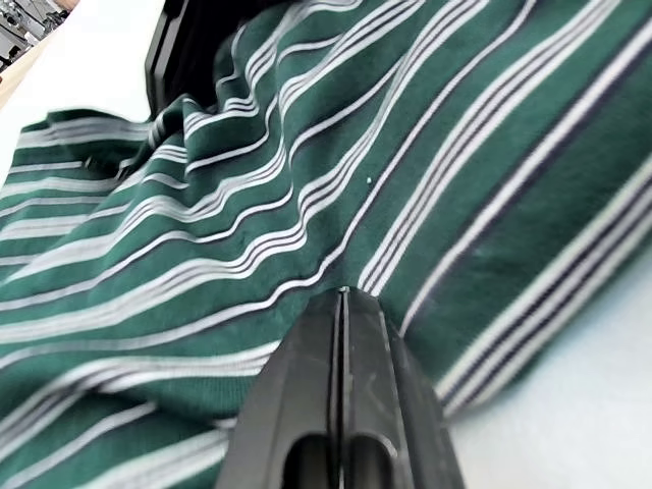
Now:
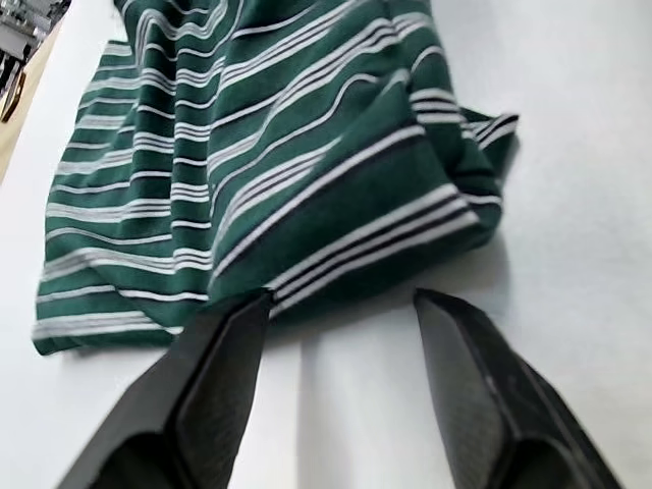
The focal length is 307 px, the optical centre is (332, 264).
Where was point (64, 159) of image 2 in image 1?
out of view
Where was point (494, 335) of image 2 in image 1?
on the gripper
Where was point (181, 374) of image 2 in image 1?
on the gripper
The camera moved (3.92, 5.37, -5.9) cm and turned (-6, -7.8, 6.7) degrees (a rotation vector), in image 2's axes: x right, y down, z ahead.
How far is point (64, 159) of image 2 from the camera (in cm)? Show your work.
Match in image 1: out of view, so can't triangulate
Depth ≈ 23.9 cm
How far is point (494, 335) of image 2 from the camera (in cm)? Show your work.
Match in image 1: it moves with the camera, so can't triangulate
Depth ≈ 6.7 cm
